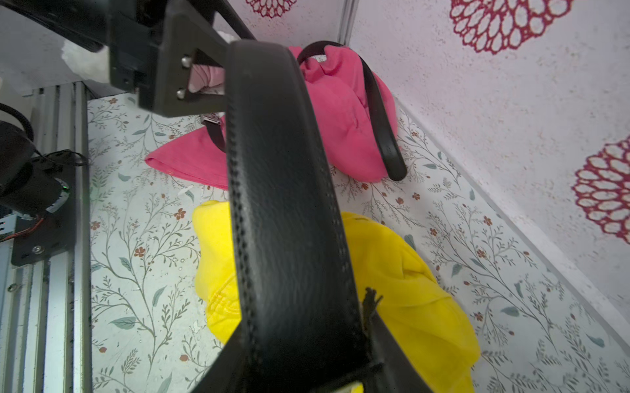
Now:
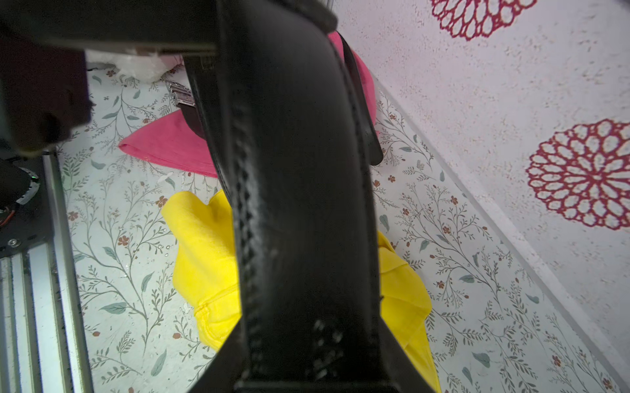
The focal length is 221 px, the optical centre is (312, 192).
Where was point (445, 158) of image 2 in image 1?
[474, 176]
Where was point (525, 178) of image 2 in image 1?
[572, 197]
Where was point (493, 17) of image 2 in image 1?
[521, 29]
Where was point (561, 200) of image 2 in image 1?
[621, 222]
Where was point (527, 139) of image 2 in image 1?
[570, 153]
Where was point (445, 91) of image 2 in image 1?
[471, 106]
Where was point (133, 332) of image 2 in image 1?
[139, 351]
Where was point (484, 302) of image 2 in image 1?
[534, 341]
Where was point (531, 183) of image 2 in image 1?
[579, 202]
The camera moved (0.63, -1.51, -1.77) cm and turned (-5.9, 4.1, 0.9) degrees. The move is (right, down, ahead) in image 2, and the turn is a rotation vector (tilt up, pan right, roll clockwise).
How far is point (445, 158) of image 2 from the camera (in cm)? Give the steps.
In image 1: (474, 176)
Lens distortion: small
Corrected for the turn = (474, 176) rotated by (5.9, -4.1, -0.9) degrees = (452, 152)
Parallax in x = 452 - 445 = 7 px, too small to triangulate
Estimated depth ≈ 54.1 cm
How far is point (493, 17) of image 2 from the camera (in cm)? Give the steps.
In image 1: (521, 29)
Lens distortion: small, but non-square pixels can throw off triangulation
Estimated depth ≈ 39.1 cm
